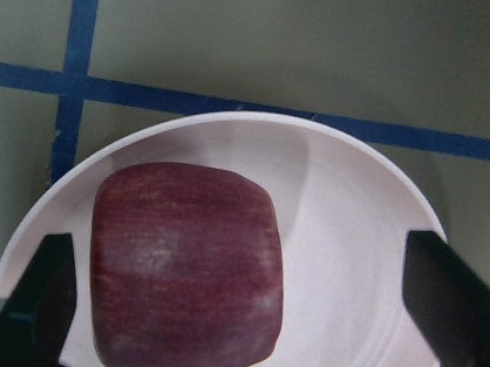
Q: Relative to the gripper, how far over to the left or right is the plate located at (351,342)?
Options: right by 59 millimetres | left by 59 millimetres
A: right by 59 millimetres
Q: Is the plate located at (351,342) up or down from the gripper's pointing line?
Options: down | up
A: down
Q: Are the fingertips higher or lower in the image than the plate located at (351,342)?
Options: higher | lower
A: higher
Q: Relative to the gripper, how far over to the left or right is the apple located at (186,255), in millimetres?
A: Left by 15 millimetres.
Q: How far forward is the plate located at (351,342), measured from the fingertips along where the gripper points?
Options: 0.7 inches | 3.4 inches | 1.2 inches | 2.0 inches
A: 3.4 inches
